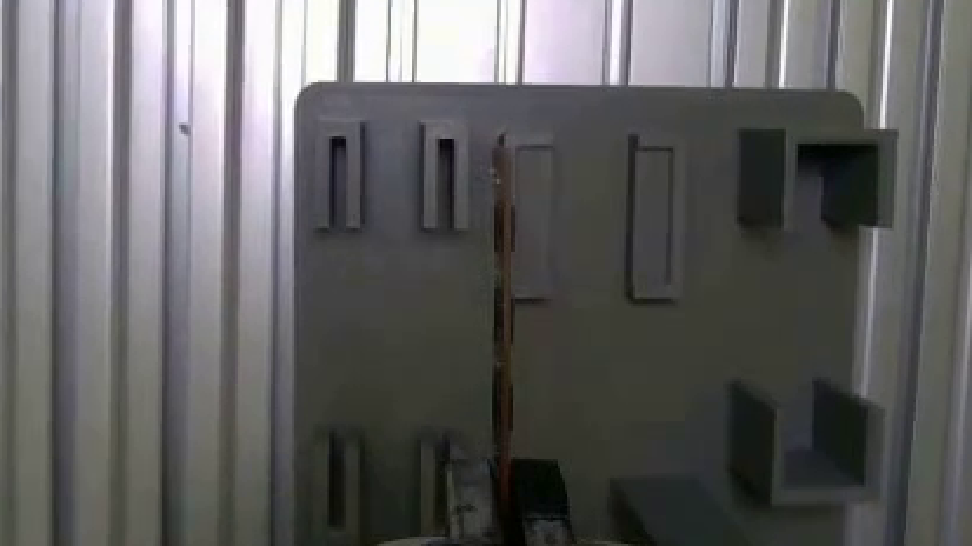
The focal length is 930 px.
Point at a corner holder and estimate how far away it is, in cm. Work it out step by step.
Pixel: (815, 455)
Endpoints: (728, 443), (883, 443)
Span in the image = 883 - 728 = 155 px
Actual span ≈ 5.1 cm
Depth = focal length · actual span / span in the image = 930 · 5.1 / 155 = 30.6 cm
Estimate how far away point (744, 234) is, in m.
0.337
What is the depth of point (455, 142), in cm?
31.4
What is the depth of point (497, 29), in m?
0.335
